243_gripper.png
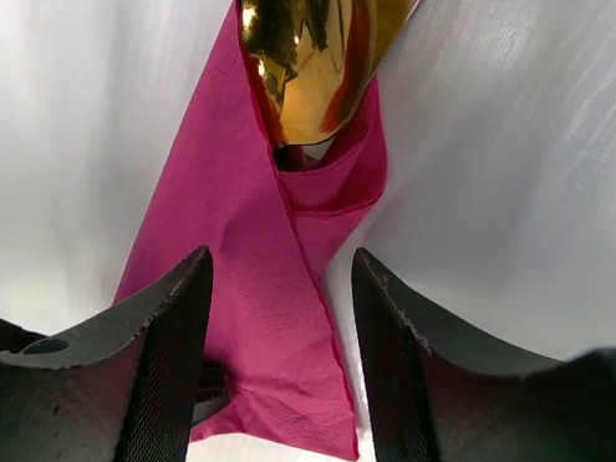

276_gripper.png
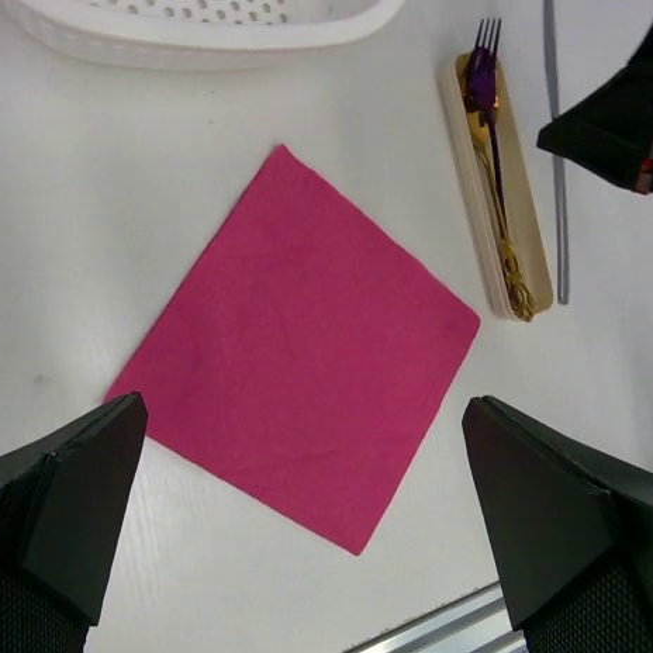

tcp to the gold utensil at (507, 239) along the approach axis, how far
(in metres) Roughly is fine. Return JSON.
{"answer_m": 0.25}
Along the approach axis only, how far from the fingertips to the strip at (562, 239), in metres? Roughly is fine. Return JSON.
{"answer_m": 0.28}
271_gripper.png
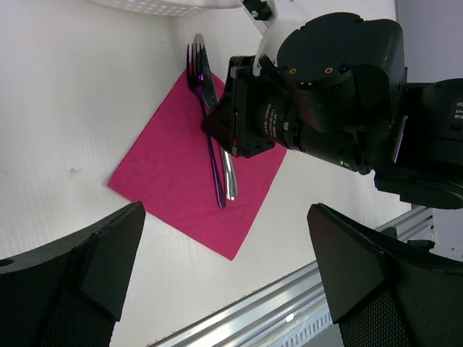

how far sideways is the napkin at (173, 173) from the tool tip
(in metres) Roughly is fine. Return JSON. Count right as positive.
{"right_m": -0.07}
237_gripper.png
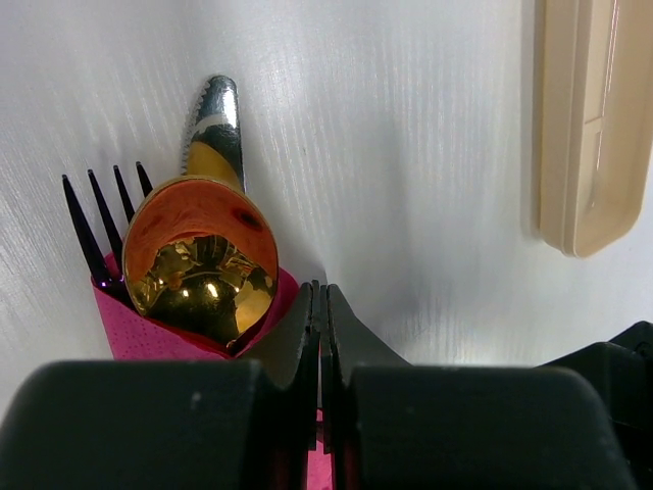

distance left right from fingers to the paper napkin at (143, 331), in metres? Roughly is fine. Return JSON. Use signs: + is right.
{"right_m": -0.05}
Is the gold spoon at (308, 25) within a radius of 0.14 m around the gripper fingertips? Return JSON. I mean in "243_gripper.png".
{"answer": true}
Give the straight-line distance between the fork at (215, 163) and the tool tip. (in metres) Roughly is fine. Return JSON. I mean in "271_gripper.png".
{"answer_m": 0.23}
